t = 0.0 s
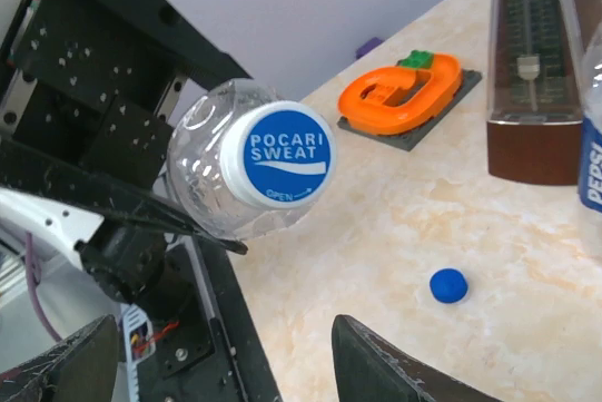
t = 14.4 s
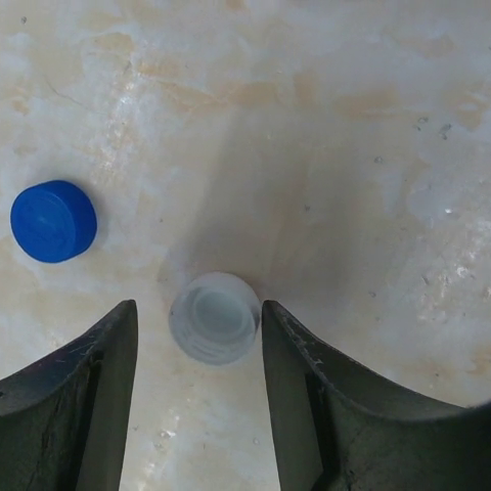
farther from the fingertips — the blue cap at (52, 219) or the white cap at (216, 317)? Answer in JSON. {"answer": "blue cap"}
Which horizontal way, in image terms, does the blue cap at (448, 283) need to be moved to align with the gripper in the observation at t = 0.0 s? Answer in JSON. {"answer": "left"}
